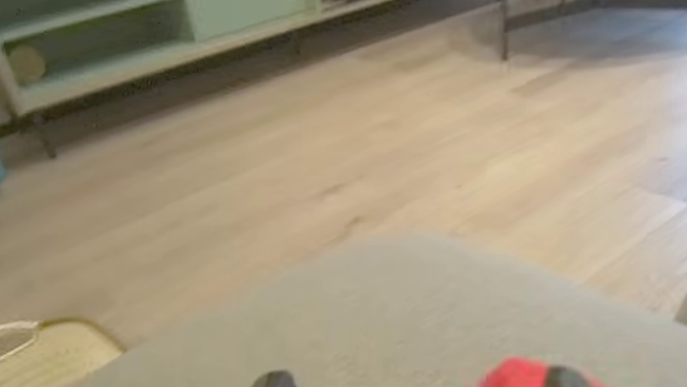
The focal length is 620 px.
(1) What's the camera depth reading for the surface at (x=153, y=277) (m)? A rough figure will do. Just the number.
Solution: 1.3
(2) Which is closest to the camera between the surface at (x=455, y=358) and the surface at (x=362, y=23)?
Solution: surface at (x=455, y=358)
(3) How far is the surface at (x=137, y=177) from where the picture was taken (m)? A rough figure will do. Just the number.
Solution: 1.7
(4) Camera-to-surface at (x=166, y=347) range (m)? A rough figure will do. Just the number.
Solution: 0.4
